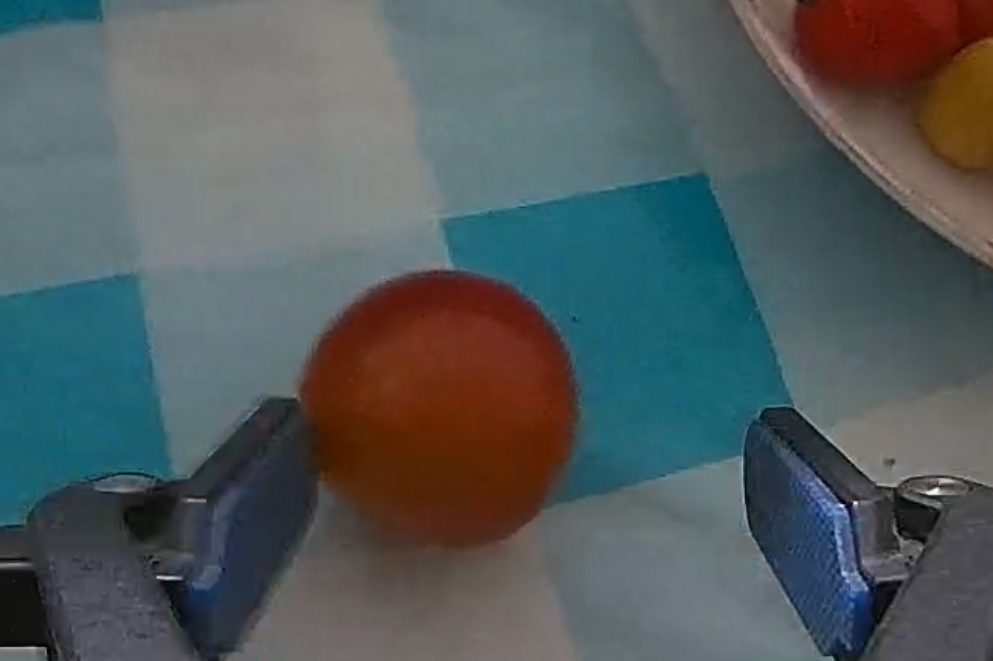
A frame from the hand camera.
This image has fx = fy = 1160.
How wide should I open the fingers to get around the red-orange tomato at (442,387) in m? Digits only.
Answer: 0.041
Calculate the distance from the yellow-green fruit at (986,100) to the blue-and-white checked cloth at (132,22). Report lengths in m. Digits only.
Answer: 0.175
Pick the farther one: the blue-and-white checked cloth at (132,22) or the red-orange tomato at (442,387).
Answer: blue-and-white checked cloth
